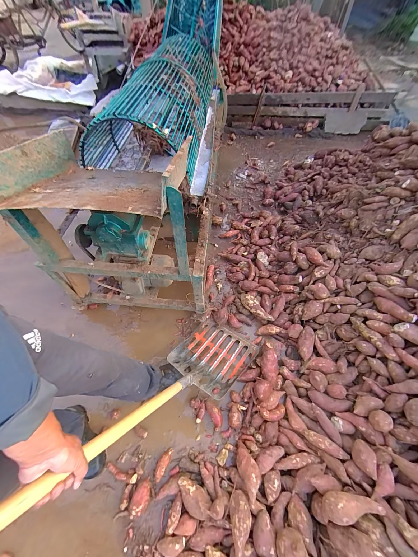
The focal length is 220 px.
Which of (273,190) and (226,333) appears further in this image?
(273,190)

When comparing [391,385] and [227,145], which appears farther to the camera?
[227,145]

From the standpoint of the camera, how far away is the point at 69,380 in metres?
0.553

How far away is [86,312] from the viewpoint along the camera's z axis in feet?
4.180

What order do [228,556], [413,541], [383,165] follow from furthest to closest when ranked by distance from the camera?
[383,165]
[228,556]
[413,541]

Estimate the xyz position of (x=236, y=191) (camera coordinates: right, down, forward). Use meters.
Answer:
(0.252, -0.802, 1.984)

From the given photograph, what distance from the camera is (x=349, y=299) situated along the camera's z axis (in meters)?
1.078

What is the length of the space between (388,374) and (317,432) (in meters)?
0.377

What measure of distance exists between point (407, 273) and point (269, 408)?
2.873ft

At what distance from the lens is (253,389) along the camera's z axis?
3.238 ft

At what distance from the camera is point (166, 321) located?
4.174ft

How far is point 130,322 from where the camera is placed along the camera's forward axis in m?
1.275

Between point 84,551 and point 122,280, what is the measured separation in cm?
100.7

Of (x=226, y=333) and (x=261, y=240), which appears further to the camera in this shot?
(x=261, y=240)

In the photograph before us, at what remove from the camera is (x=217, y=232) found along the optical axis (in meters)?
1.677

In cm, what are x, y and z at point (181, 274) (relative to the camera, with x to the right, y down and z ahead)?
(-11.3, -1.7, 89.3)

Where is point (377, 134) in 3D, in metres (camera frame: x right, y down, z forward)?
(1.349, -1.153, 1.730)

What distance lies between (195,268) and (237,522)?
910 mm

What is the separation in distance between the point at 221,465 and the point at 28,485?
0.772m

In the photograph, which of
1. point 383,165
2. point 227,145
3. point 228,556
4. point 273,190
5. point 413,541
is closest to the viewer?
point 413,541

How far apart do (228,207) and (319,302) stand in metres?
1.118

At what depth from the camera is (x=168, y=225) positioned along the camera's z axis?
124.0cm

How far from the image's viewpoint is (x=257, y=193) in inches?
77.59
